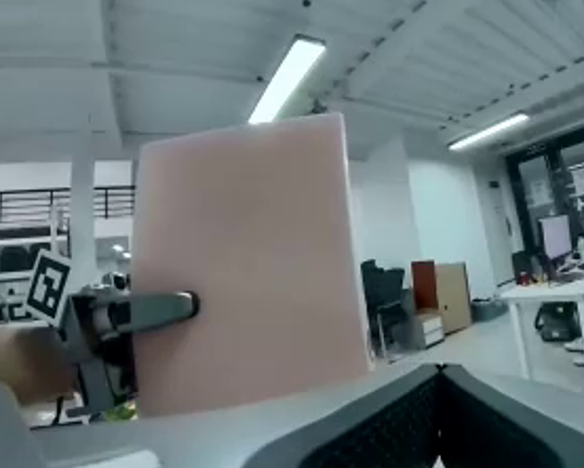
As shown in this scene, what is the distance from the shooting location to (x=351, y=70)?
2.732m

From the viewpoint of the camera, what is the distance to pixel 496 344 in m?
2.692

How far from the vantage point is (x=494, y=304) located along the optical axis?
357.3cm

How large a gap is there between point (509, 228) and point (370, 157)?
2.610 metres

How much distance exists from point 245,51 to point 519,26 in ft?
7.466

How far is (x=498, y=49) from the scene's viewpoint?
2200 millimetres

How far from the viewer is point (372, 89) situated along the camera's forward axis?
3106 mm

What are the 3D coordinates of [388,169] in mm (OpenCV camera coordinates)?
(1286, -894, 4239)

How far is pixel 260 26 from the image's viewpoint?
7.124 feet

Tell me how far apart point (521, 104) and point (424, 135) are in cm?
146.3

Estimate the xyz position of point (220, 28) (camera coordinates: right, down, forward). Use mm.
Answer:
(-614, -1415, 2189)

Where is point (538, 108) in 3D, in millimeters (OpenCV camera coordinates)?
(3173, -1754, 3190)

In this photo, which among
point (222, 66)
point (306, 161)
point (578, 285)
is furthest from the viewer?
point (222, 66)

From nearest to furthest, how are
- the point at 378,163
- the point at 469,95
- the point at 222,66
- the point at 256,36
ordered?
the point at 256,36, the point at 222,66, the point at 469,95, the point at 378,163

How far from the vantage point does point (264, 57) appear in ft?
8.407

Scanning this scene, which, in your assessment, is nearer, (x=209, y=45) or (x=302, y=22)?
(x=302, y=22)

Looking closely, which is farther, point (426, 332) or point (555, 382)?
point (426, 332)

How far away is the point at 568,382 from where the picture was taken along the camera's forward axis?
5.007 feet

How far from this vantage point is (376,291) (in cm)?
362.8

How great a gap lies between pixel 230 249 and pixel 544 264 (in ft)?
7.186

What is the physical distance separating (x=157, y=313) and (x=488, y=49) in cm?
314.5

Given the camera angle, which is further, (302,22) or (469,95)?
(469,95)

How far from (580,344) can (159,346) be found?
303.2 centimetres
